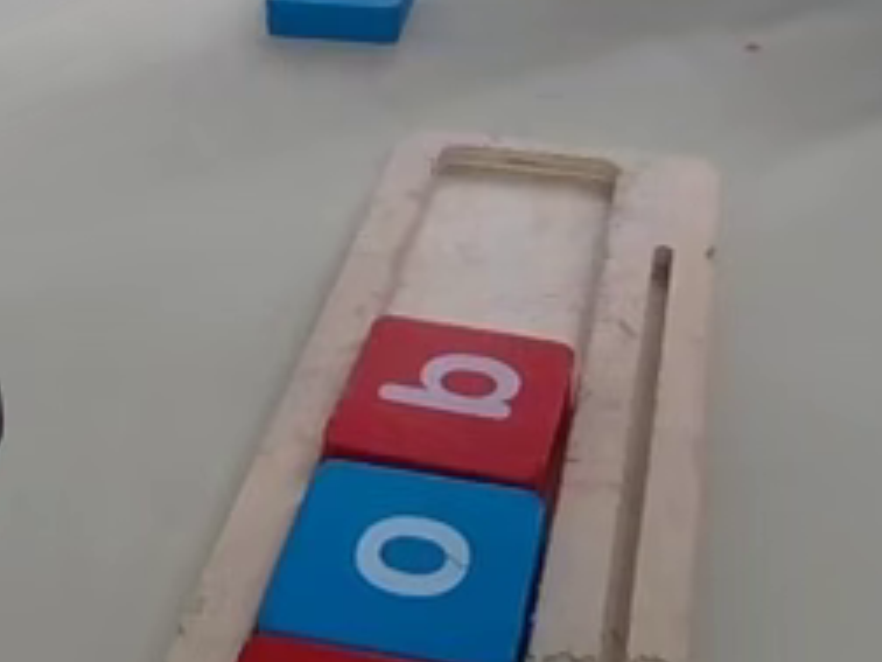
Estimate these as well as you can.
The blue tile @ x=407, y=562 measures 33 mm across.
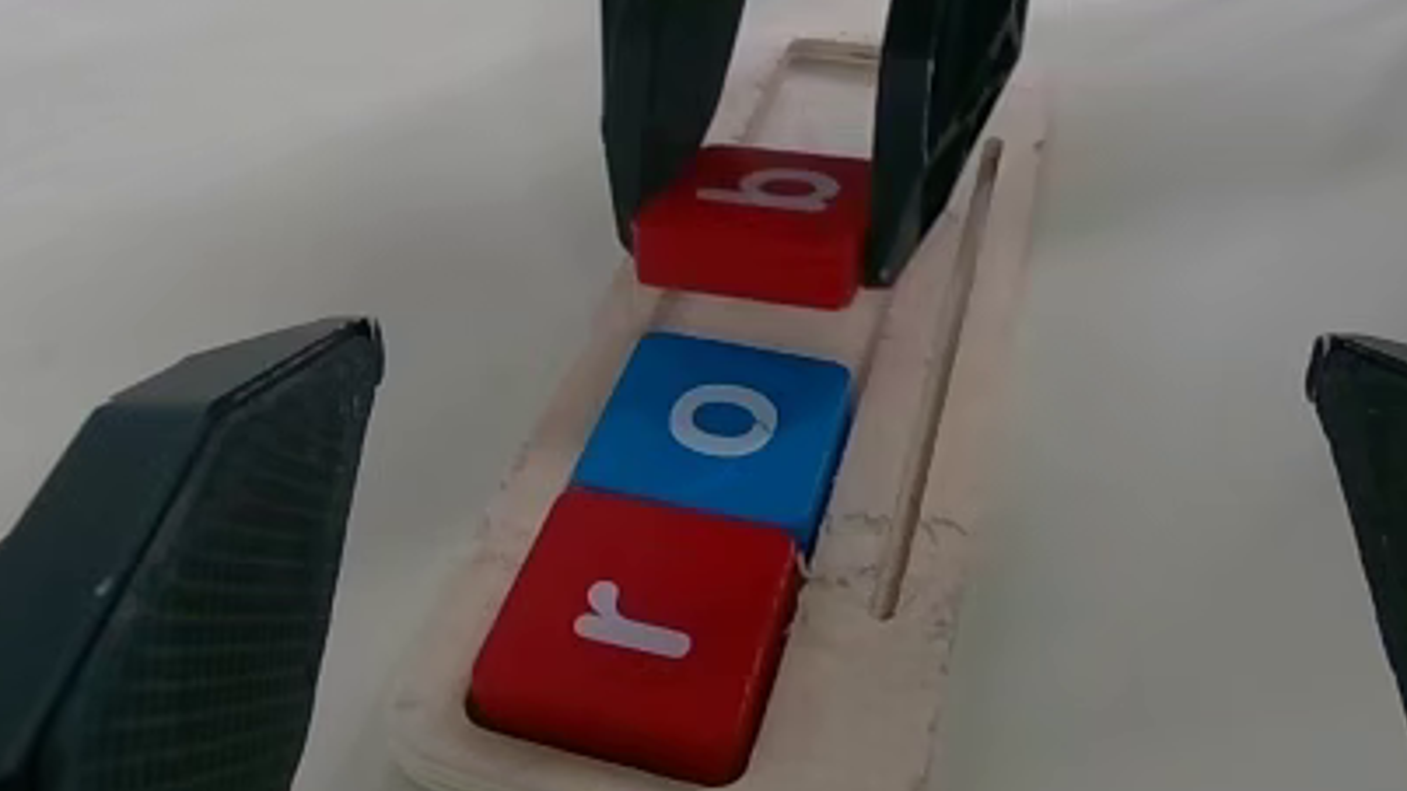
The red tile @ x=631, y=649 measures 33 mm across.
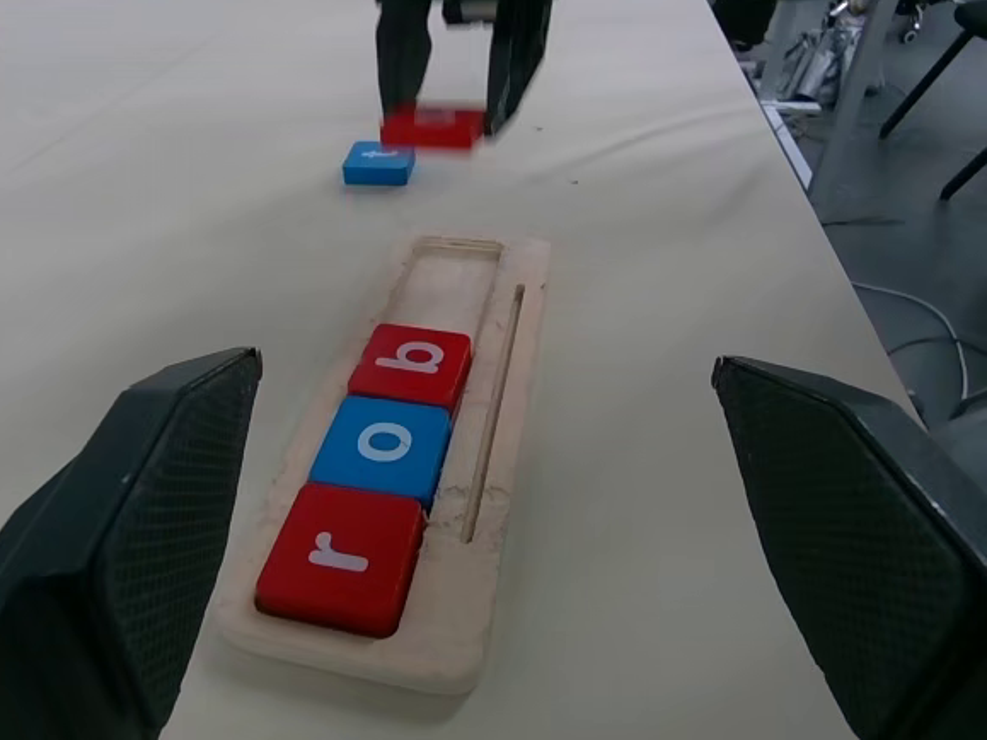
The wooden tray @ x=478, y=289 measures 63 mm across.
